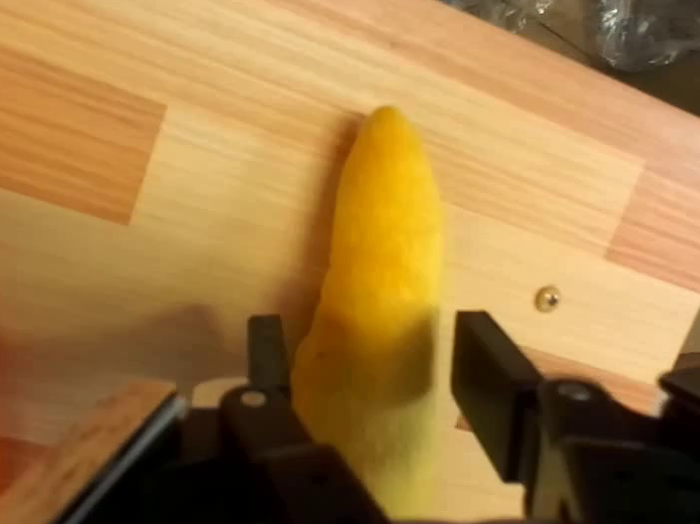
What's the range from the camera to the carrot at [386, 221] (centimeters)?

It's about 17.9 cm away.

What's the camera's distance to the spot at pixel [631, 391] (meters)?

Estimated at 0.242 m.

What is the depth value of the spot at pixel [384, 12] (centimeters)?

Approximately 19.0 cm.

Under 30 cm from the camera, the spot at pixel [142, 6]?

Yes

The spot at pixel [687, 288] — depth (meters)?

0.240 m from the camera.

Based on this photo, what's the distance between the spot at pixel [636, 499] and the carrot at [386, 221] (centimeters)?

Somewhere around 9.6 cm.

